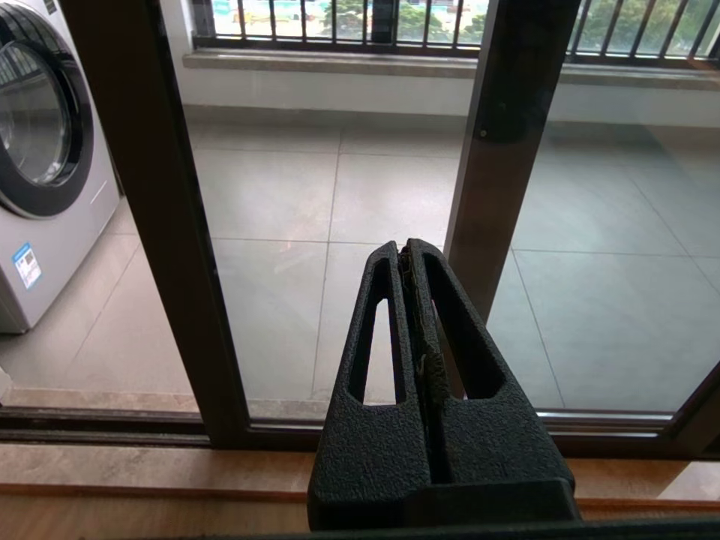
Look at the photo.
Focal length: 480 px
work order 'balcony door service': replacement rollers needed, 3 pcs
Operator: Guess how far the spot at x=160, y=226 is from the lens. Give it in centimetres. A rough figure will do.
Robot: 61
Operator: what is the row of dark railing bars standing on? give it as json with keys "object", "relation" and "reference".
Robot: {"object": "dark railing bars", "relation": "on", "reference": "low white wall with a ledge"}
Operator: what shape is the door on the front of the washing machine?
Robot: it's round.
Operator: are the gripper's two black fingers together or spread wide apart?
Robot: they're together, with their tips nearly touching.
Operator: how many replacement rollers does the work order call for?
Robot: 3 pcs
